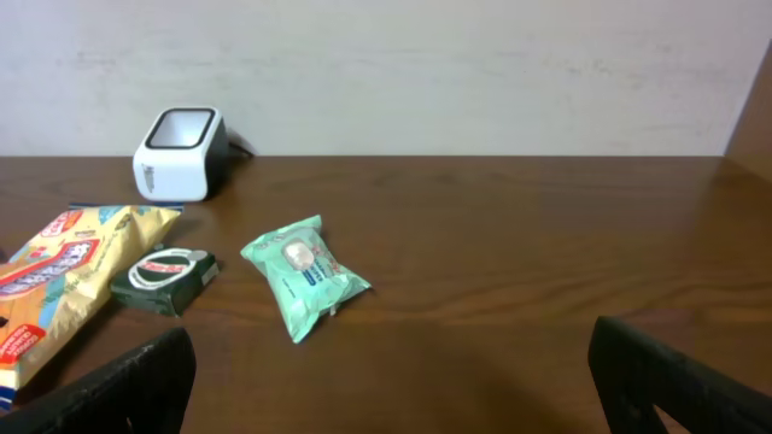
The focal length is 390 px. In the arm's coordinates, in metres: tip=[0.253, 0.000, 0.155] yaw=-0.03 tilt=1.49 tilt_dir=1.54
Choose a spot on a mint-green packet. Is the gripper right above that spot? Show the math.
Mint-green packet: at (311, 282)
Going straight down, the gripper lands: below the image
Error right in the image ~ -0.059 m
Error up in the image ~ 0.181 m
Image right, in the arm's axes = (cos(yaw), sin(yaw)) = (cos(-0.03), sin(-0.03)) = (1.000, -0.030)
Image up, in the arm's axes = (-sin(yaw), cos(yaw)) = (0.030, 1.000)
Move = error right * image right + error up * image up = -0.059 * (1.000, -0.030) + 0.181 * (0.030, 1.000) = (-0.054, 0.183) m
Goal = tip + move = (0.253, 0.000) + (-0.054, 0.183) = (0.199, 0.183) m
Length of the move = sqrt((-0.054)**2 + 0.183**2) = 0.191 m
Lined up (within 0.02 m)? 0.191 >= 0.02, so no
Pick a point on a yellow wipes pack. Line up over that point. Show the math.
Yellow wipes pack: at (94, 240)
Going straight down, the gripper lands: below the image
Error right in the image ~ -0.265 m
Error up in the image ~ 0.228 m
Image right, in the arm's axes = (cos(yaw), sin(yaw)) = (cos(-0.03), sin(-0.03)) = (1.000, -0.030)
Image up, in the arm's axes = (-sin(yaw), cos(yaw)) = (0.030, 1.000)
Move = error right * image right + error up * image up = -0.265 * (1.000, -0.030) + 0.228 * (0.030, 1.000) = (-0.258, 0.236) m
Goal = tip + move = (0.253, 0.000) + (-0.258, 0.236) = (-0.005, 0.236) m
Length of the move = sqrt((-0.258)**2 + 0.236**2) = 0.350 m
Lined up to begin with (within 0.02 m)? 0.350 >= 0.02, so no
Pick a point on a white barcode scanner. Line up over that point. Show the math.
White barcode scanner: at (181, 157)
Going straight down, the gripper lands: below the image
Error right in the image ~ -0.241 m
Error up in the image ~ 0.366 m
Image right, in the arm's axes = (cos(yaw), sin(yaw)) = (cos(-0.03), sin(-0.03)) = (1.000, -0.030)
Image up, in the arm's axes = (-sin(yaw), cos(yaw)) = (0.030, 1.000)
Move = error right * image right + error up * image up = -0.241 * (1.000, -0.030) + 0.366 * (0.030, 1.000) = (-0.230, 0.373) m
Goal = tip + move = (0.253, 0.000) + (-0.230, 0.373) = (0.023, 0.373) m
Length of the move = sqrt((-0.230)**2 + 0.373**2) = 0.438 m
Lined up to begin with (within 0.02 m)? 0.438 >= 0.02, so no
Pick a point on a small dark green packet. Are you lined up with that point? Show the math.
Small dark green packet: at (159, 285)
Going straight down, the gripper lands: below the image
Error right in the image ~ -0.185 m
Error up in the image ~ 0.182 m
Image right, in the arm's axes = (cos(yaw), sin(yaw)) = (cos(-0.03), sin(-0.03)) = (1.000, -0.030)
Image up, in the arm's axes = (-sin(yaw), cos(yaw)) = (0.030, 1.000)
Move = error right * image right + error up * image up = -0.185 * (1.000, -0.030) + 0.182 * (0.030, 1.000) = (-0.180, 0.188) m
Goal = tip + move = (0.253, 0.000) + (-0.180, 0.188) = (0.073, 0.188) m
Length of the move = sqrt((-0.180)**2 + 0.188**2) = 0.260 m
Lined up (within 0.02 m)? 0.260 >= 0.02, so no
